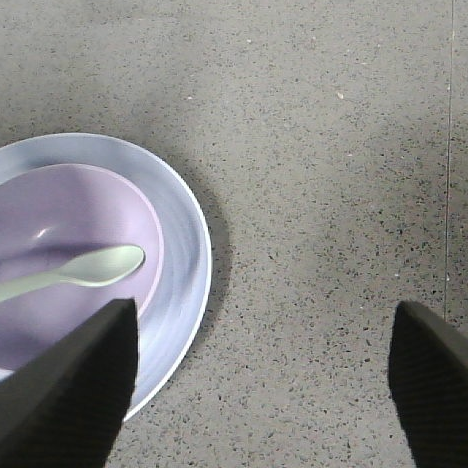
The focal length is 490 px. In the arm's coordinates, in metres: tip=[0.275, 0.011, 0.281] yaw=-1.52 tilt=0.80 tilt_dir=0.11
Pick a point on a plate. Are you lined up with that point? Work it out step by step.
Plate: pixel (169, 325)
Going straight down, the gripper lands at: (281, 398)
Offset right in the image ≈ -0.073 m
Offset up in the image ≈ 0.043 m
Image right, in the arm's axes = (cos(yaw), sin(yaw)) = (cos(-1.52), sin(-1.52)) = (0.051, -0.999)
Image up, in the arm's axes = (-sin(yaw), cos(yaw)) = (0.999, 0.051)
Move = offset right × image right + offset up × image up = -0.073 × (0.051, -0.999) + 0.043 × (0.999, 0.051) = (0.039, 0.075) m
New position = tip + move = (0.275, 0.011) + (0.039, 0.075) = (0.314, 0.086) m
Distance to move = √(0.039² + 0.075²) = 0.085 m
Lined up (within 0.02 m)? 0.085 ≥ 0.02, so no
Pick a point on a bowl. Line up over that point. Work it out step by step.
Bowl: pixel (53, 213)
Going straight down, the gripper lands at: (281, 398)
Offset right in the image ≈ -0.158 m
Offset up in the image ≈ 0.119 m
Image right, in the arm's axes = (cos(yaw), sin(yaw)) = (cos(-1.52), sin(-1.52)) = (0.051, -0.999)
Image up, in the arm's axes = (-sin(yaw), cos(yaw)) = (0.999, 0.051)
Move = offset right × image right + offset up × image up = -0.158 × (0.051, -0.999) + 0.119 × (0.999, 0.051) = (0.111, 0.164) m
New position = tip + move = (0.275, 0.011) + (0.111, 0.164) = (0.386, 0.175) m
Distance to move = √(0.111² + 0.164²) = 0.198 m
Lined up before the move (within 0.02 m)? 0.198 ≥ 0.02, so no
